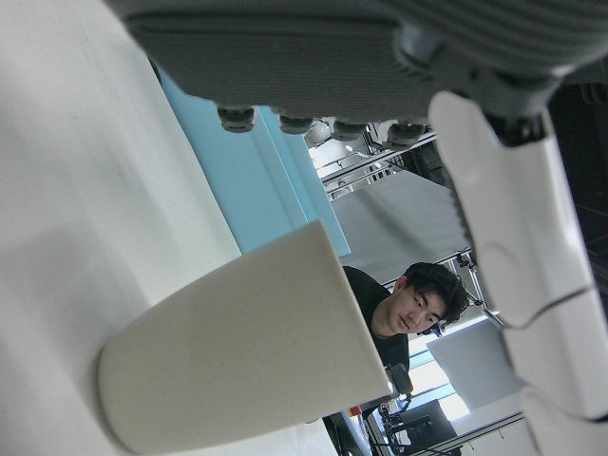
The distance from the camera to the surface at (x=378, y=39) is 2.9 inches.
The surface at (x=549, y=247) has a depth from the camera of 2.8 inches.
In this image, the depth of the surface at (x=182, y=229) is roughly 13.8 inches.
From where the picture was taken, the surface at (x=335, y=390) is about 6.2 inches away.
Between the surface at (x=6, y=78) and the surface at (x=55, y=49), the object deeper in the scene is the surface at (x=55, y=49).
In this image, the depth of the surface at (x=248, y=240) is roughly 20.4 inches.
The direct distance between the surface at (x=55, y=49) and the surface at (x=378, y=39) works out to 10.2 inches.
